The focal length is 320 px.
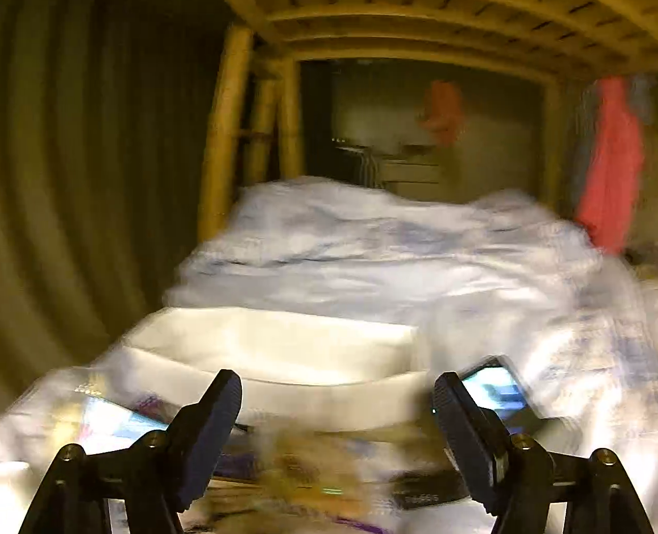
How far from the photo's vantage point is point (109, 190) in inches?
41.72

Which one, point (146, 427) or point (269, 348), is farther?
point (269, 348)

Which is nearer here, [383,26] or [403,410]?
[403,410]

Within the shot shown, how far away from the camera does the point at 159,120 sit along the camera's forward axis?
52.41 inches

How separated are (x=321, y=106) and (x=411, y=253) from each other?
2.739 ft

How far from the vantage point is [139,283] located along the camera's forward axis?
1.30m

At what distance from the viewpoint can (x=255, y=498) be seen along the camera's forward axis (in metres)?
0.18

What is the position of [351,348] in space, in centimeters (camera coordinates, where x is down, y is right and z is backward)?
(9.7, 2.7, -36.9)

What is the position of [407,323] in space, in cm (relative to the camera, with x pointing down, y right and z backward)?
(8.8, 12.3, -48.7)

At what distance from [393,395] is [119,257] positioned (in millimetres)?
1323

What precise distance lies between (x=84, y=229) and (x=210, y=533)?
3.934ft

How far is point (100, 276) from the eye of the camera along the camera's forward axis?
1.03 m

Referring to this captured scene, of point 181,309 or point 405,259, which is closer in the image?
point 181,309

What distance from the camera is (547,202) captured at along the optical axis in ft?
3.45

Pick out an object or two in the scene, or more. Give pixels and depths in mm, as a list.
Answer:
- white open-topped fabric bin (279, 349): 394 mm
- crinkly yellow-and-purple snack wrapper (310, 478): 181 mm
- lit screen (497, 395): 202 mm

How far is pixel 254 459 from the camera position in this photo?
0.729 feet

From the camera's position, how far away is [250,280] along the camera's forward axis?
0.63 metres

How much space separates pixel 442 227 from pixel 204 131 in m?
1.73
